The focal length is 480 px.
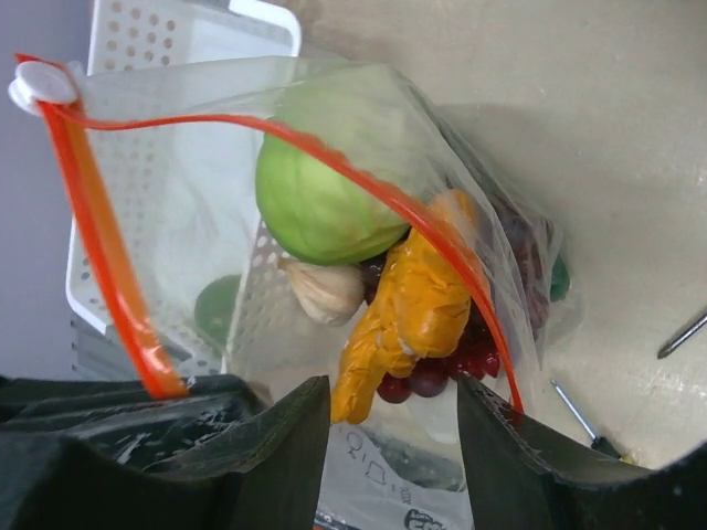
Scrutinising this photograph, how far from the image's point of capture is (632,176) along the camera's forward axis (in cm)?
27.3

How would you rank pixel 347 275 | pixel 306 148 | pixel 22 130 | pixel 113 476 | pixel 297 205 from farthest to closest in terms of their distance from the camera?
1. pixel 22 130
2. pixel 347 275
3. pixel 297 205
4. pixel 306 148
5. pixel 113 476

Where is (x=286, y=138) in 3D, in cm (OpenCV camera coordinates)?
(-2.5, -4.7, 18.4)

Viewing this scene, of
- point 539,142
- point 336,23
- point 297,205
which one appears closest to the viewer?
point 297,205

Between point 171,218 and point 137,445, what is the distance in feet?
1.213

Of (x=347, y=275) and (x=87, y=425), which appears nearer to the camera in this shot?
(x=87, y=425)

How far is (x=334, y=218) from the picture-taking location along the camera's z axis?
21.1 cm

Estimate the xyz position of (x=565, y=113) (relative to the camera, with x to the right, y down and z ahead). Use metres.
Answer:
(0.133, -0.095, 0.290)

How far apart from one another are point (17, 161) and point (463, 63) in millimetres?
482

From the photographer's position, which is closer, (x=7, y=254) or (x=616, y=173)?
(x=616, y=173)

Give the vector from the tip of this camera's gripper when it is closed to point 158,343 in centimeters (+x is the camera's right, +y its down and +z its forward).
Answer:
(-7.5, -1.2, 1.8)

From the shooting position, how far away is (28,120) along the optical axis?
0.537 m

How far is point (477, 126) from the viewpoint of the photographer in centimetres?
32.2

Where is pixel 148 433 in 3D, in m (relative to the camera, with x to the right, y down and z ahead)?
(-0.065, 0.054, 0.158)

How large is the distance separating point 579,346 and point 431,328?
0.190 metres

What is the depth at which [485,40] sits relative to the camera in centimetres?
31.2

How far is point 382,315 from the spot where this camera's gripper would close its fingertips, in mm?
46

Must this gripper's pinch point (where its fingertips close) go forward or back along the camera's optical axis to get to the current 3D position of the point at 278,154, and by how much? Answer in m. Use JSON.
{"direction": "forward", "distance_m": 0.066}

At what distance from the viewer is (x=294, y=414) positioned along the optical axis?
0.104 m

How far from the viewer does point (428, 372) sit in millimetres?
210

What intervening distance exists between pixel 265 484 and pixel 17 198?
0.596 meters

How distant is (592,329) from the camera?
0.973 ft

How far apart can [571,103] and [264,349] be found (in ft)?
0.970

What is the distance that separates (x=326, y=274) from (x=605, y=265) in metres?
0.175

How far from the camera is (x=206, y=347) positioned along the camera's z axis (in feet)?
1.450

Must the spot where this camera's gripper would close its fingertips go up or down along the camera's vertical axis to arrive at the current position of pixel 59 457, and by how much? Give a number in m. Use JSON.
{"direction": "up", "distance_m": 0.024}

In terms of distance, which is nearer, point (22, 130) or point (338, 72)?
point (338, 72)
